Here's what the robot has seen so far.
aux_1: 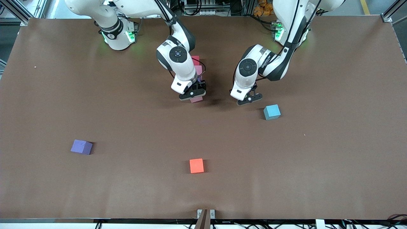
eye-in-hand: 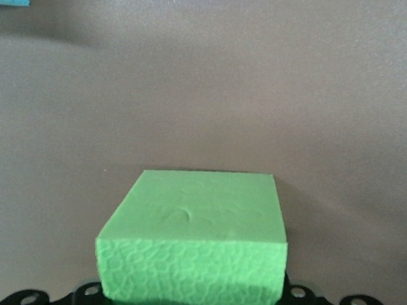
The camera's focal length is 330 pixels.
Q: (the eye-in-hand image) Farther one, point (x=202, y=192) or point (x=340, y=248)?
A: point (x=340, y=248)
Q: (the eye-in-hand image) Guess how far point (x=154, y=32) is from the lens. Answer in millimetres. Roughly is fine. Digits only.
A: 145
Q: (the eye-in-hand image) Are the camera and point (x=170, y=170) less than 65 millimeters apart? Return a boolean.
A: false
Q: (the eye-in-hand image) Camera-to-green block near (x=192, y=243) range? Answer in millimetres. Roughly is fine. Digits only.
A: 98
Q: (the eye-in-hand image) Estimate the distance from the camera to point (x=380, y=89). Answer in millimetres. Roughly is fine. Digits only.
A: 132
